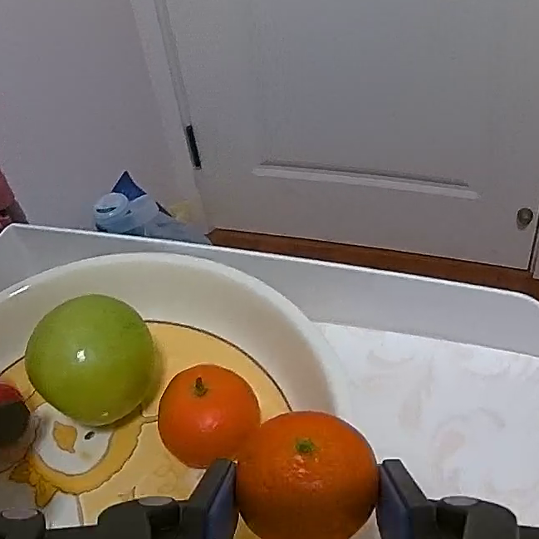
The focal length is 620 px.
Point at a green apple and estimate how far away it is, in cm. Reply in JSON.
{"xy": [93, 350], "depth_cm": 22.4}
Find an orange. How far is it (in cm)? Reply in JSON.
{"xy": [305, 489], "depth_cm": 12.7}
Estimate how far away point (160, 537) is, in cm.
9.7
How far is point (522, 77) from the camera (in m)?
1.001
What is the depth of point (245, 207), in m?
1.441
